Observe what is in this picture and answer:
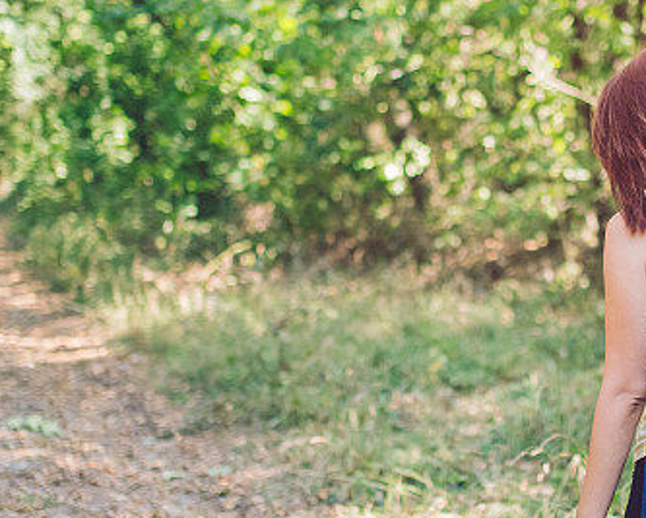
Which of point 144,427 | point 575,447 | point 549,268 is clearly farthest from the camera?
point 549,268

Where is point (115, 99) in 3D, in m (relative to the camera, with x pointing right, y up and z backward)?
(-2.28, 1.75, -11.76)

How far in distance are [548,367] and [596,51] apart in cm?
340

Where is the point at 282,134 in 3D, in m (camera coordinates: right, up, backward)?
(-0.39, 1.18, -10.14)

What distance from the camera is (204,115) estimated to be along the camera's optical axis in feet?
34.7

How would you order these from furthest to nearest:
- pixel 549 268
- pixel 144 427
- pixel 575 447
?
1. pixel 549 268
2. pixel 144 427
3. pixel 575 447

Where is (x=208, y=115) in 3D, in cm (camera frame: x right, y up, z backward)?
(-113, 142, -1053)

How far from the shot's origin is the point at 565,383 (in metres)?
6.71

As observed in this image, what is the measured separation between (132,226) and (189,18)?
112 inches

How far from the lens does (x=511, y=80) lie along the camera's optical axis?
31.0ft

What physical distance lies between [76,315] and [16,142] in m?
7.49

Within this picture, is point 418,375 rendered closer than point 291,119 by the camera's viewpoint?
Yes

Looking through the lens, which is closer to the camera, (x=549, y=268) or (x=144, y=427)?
(x=144, y=427)

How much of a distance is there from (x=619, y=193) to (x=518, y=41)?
6.74m

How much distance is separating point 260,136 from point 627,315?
8.26m

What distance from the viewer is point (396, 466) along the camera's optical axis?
19.2 feet

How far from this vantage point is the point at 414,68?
9456 millimetres

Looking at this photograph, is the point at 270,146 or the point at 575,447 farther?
the point at 270,146

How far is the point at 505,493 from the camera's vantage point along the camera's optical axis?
5.33 metres

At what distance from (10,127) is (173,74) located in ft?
25.6

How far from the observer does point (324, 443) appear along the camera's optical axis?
646cm

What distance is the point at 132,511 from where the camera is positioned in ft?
19.0

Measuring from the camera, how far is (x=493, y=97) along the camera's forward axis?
31.2 ft
